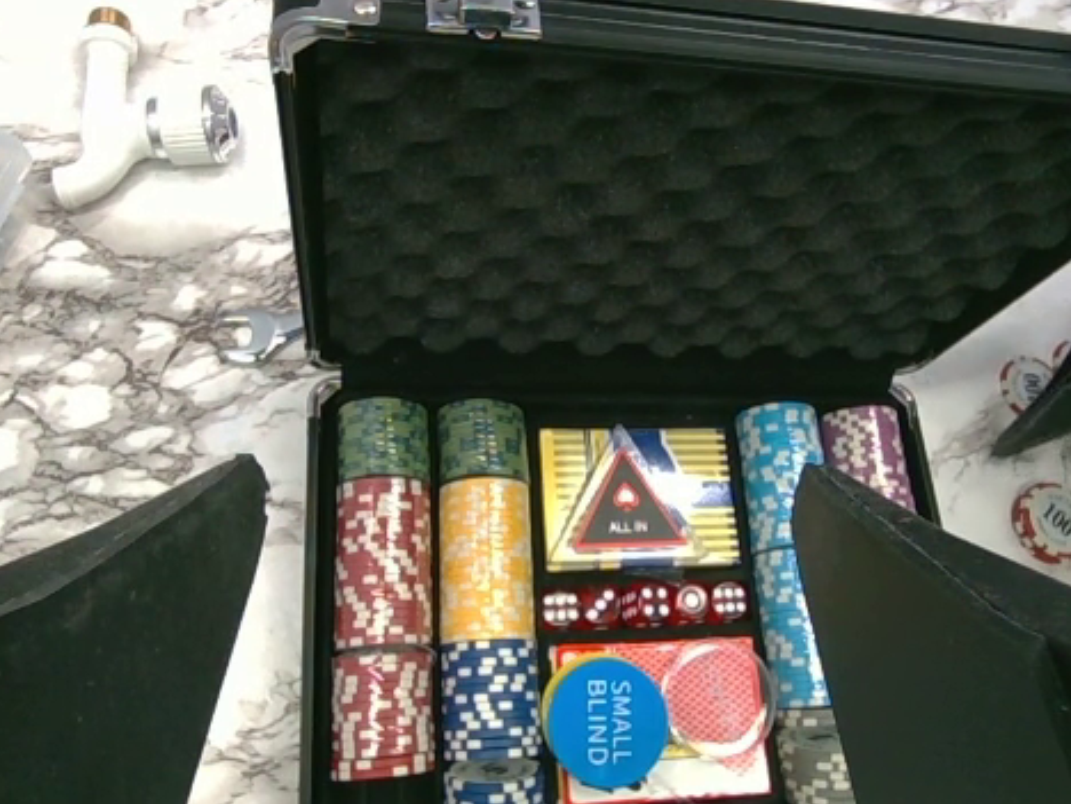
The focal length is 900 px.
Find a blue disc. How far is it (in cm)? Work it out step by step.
Position in the image: (607, 708)
Endpoints: (562, 678), (651, 767)
Size in the image = sqrt((651 - 562)^2 + (767 - 678)^2) = 126 px
True size: about 5.0 cm
Depth = focal length * true size / size in the image = 900 * 5.0 / 126 = 35.7 cm
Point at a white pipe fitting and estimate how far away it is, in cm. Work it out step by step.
Position in the image: (188, 129)
Endpoints: (82, 107), (237, 140)
Size in the image = sqrt((237 - 82)^2 + (140 - 107)^2) = 158 px
True size: about 7.5 cm
Depth = focal length * true size / size in the image = 900 * 7.5 / 158 = 42.7 cm
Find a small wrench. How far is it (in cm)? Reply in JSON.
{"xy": [271, 330], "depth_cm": 43.3}
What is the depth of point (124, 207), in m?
0.442
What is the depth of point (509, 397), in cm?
41.0
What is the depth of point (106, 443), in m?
0.400
